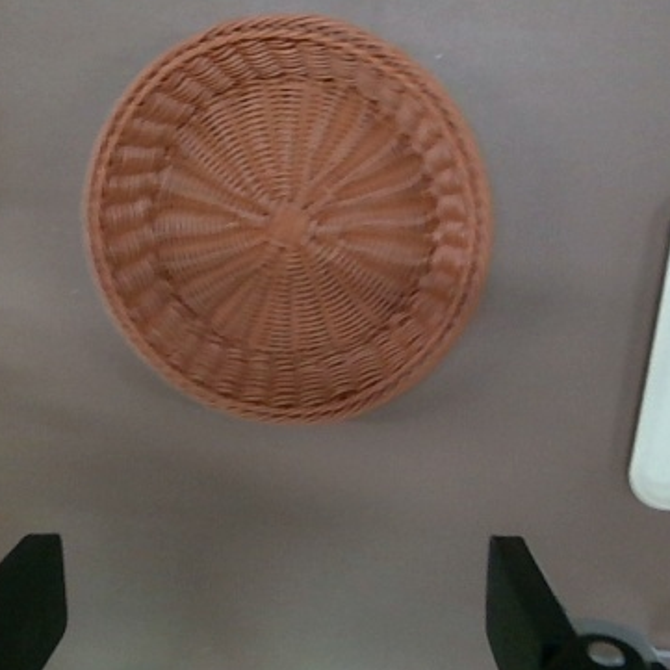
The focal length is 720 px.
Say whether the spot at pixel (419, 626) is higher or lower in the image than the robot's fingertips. lower
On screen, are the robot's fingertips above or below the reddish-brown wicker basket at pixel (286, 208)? below
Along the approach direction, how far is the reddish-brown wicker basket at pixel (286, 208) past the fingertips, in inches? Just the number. 15.9
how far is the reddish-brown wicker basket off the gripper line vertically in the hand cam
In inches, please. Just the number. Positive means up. +2.7
